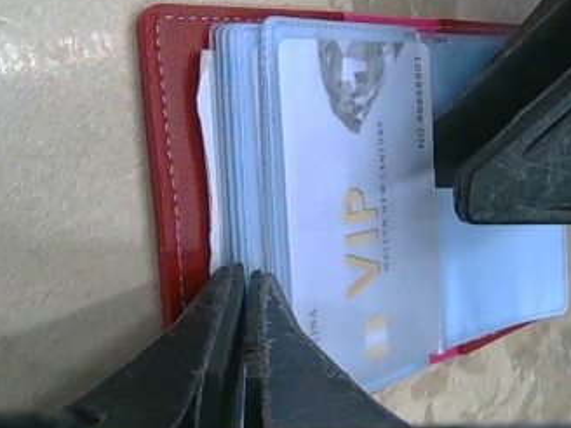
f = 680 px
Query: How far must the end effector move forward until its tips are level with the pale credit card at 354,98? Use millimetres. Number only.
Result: 42
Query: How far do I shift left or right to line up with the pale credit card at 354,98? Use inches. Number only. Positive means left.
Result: -1.0
